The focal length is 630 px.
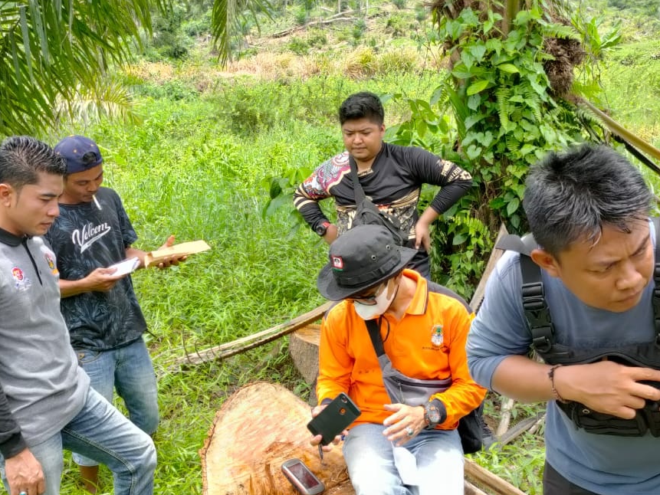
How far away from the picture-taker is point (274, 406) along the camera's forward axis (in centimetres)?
304

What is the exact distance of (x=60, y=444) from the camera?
2400mm

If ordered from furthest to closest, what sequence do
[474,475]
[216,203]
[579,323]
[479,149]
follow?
[216,203], [479,149], [474,475], [579,323]

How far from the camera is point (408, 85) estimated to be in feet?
47.0

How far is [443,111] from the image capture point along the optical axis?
4.59m

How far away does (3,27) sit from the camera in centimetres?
369

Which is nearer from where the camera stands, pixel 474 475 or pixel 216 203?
pixel 474 475

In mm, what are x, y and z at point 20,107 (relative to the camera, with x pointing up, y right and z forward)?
(845, -1873, 3742)

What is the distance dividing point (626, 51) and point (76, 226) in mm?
20200

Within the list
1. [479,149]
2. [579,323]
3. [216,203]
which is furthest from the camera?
[216,203]

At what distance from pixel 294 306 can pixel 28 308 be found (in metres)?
2.85

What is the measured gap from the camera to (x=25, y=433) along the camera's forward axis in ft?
7.33

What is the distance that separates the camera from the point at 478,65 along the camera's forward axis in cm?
420

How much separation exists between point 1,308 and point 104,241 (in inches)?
36.5

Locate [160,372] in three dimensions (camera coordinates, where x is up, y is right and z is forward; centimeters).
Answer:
(-86, -117, 429)

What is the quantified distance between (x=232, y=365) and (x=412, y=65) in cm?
1509

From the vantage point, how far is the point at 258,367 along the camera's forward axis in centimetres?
452

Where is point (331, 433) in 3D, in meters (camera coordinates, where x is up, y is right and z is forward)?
(-0.68, 0.00, 2.31)

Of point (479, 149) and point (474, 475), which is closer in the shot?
point (474, 475)

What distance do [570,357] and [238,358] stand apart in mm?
3251

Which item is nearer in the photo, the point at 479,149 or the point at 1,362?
the point at 1,362

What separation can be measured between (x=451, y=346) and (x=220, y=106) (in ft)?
36.8

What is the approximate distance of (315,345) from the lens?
4.19 metres
